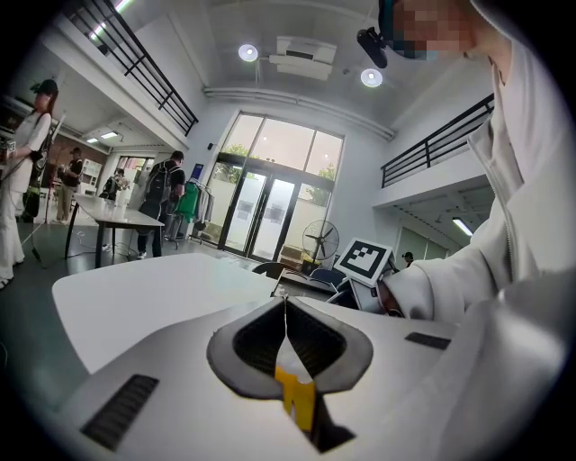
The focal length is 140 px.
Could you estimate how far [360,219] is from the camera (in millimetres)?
3282

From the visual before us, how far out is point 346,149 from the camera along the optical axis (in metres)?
3.34

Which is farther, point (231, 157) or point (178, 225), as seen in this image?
point (231, 157)

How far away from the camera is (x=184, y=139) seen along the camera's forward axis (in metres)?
2.88

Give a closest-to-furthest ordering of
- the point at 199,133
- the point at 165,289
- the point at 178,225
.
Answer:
the point at 165,289
the point at 178,225
the point at 199,133

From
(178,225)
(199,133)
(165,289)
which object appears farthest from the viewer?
(199,133)

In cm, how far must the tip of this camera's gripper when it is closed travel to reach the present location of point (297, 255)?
301.4

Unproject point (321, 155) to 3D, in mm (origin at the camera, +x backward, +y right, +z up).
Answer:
(-3575, 1053, 2186)

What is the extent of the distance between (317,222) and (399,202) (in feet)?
6.42

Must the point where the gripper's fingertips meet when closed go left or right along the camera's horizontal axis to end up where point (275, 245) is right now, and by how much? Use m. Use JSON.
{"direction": "left", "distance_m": 0.256}

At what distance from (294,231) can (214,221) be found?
7.251 feet

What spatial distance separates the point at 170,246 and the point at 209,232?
49.42 inches

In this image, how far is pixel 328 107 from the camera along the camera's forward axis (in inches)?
115.90

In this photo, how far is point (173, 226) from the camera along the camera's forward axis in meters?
2.52

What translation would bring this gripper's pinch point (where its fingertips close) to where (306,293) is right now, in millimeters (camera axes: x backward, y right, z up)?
(-290, 58, -141)

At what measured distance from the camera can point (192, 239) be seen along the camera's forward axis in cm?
333.2

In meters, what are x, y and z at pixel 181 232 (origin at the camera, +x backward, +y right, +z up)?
(-3.096, -2.750, -0.054)

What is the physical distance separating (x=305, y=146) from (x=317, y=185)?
126.7 centimetres

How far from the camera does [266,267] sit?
119.1 cm

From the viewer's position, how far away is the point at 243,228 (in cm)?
349.9

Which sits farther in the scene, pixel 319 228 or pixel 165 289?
pixel 319 228

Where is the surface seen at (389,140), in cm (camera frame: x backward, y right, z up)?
(-314.2, 321.9, 281.6)

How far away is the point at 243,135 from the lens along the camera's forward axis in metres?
3.56

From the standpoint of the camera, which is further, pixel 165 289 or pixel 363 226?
pixel 363 226

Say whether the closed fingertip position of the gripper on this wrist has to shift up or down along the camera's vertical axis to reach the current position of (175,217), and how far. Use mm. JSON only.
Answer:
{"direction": "up", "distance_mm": 354}

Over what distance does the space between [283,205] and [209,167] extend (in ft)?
7.64

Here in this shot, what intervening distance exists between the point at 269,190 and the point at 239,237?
1473mm
